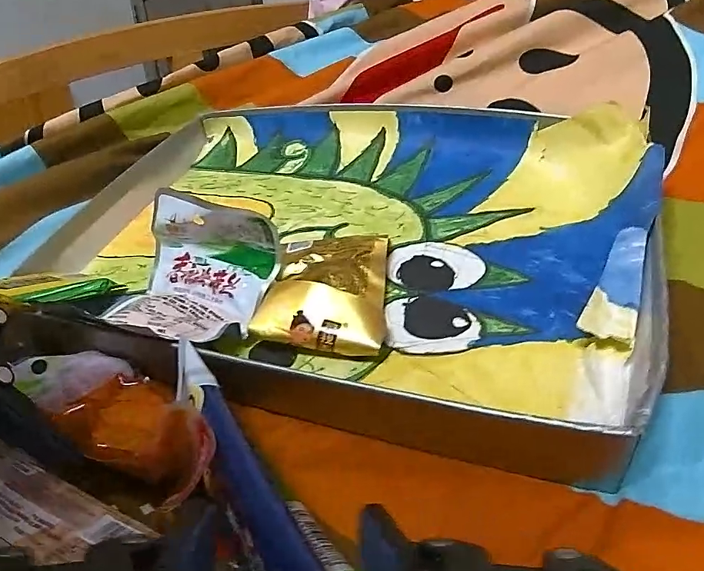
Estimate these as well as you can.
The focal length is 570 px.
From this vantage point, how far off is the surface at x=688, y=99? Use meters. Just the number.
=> 0.337
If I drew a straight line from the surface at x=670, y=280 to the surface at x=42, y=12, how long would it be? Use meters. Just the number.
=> 2.506
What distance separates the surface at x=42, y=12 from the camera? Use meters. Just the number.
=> 1.968
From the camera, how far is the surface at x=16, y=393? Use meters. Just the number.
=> 0.184
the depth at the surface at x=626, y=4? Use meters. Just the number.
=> 0.399
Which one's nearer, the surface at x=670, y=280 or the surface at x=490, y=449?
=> surface at x=490, y=449
